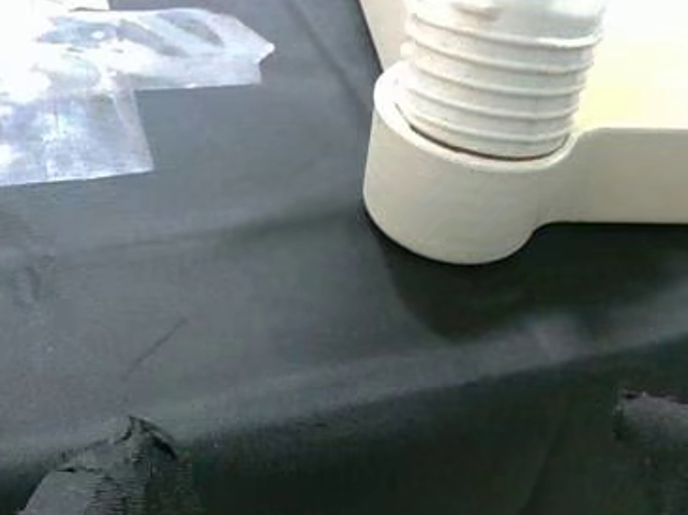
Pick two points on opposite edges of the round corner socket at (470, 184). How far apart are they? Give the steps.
Physical size ≈ 6.1 cm
Edges: (370, 142), (549, 217)
Size in the image = √((549 - 370)² + (217 - 142)²) = 194 px
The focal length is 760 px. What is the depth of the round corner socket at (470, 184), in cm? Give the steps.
Depth = focal length · physical size / size in the image = 760 · 6.1 / 194 = 23.9 cm
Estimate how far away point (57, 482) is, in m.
0.080
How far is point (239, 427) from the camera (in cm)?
18.9
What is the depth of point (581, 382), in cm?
22.3
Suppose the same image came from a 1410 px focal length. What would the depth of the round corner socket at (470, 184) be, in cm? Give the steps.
Depth = focal length · physical size / size in the image = 1410 · 6.1 / 194 = 44.3 cm
